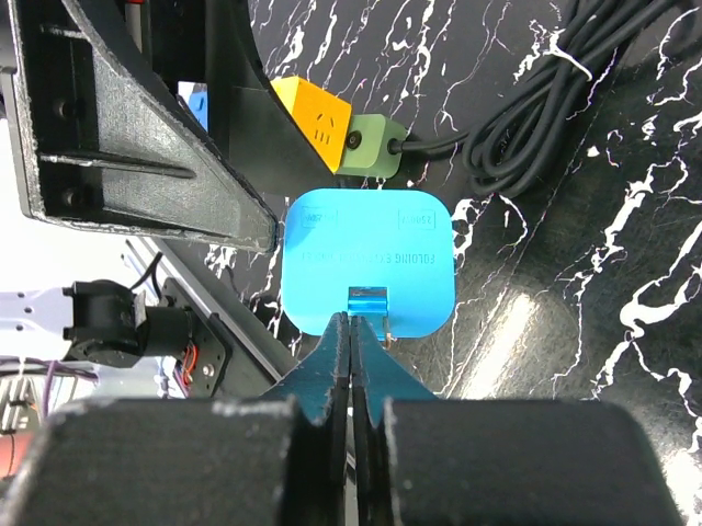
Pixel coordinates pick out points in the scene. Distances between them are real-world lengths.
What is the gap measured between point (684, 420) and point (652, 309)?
57 millimetres

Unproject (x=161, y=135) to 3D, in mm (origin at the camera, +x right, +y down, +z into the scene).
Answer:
(-65, -44, 143)

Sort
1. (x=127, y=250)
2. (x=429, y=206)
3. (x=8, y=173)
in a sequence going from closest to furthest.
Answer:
1. (x=429, y=206)
2. (x=8, y=173)
3. (x=127, y=250)

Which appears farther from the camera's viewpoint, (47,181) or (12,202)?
(12,202)

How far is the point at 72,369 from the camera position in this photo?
75.2 centimetres

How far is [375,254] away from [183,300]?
18.88 inches

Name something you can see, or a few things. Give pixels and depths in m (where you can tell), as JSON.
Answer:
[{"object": "coiled black cable", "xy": [527, 122]}, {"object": "blue plug", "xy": [368, 258], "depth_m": 0.160}]

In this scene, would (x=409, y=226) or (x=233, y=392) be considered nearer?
(x=409, y=226)

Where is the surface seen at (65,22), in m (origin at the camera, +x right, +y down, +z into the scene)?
(-0.091, -0.077, 0.133)

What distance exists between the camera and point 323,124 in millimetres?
344

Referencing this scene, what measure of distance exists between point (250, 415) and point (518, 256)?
0.910 ft

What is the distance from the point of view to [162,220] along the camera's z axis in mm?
155

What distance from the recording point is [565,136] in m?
0.274

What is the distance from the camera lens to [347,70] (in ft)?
1.393

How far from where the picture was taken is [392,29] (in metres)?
0.391

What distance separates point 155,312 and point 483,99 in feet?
1.396

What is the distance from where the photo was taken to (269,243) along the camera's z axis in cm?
15.0

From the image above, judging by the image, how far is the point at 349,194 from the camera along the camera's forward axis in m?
0.168
